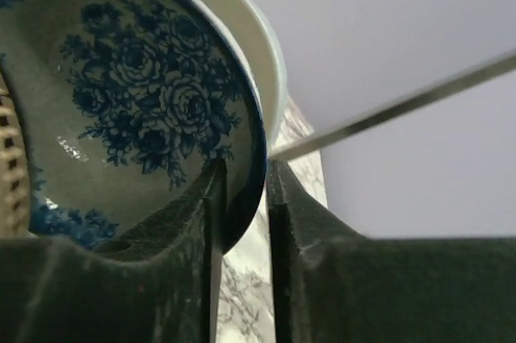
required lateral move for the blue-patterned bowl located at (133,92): left
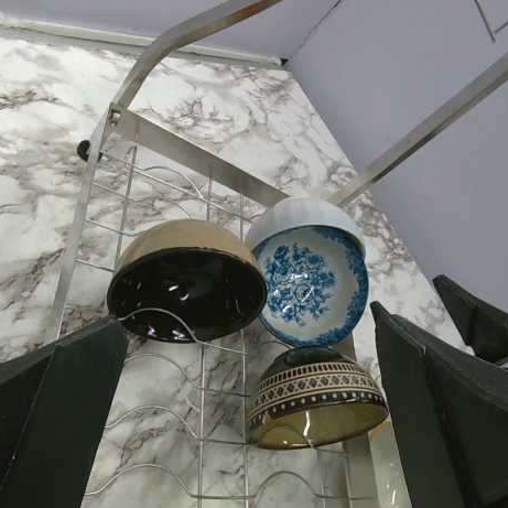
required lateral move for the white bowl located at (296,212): right
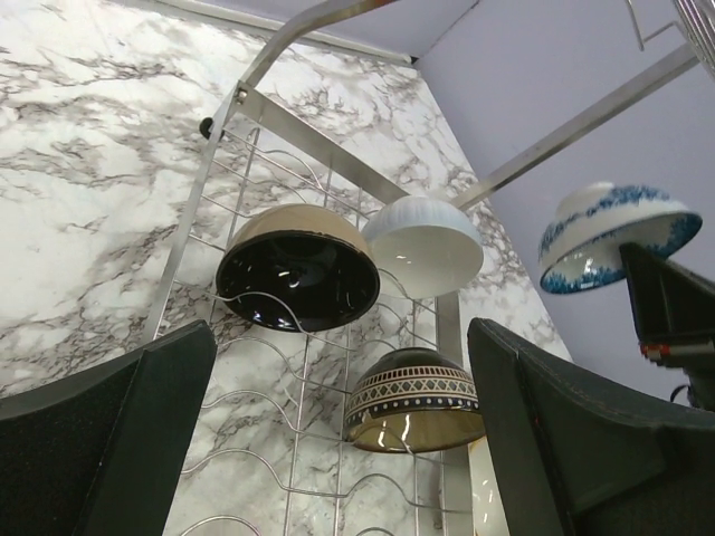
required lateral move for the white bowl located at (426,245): right
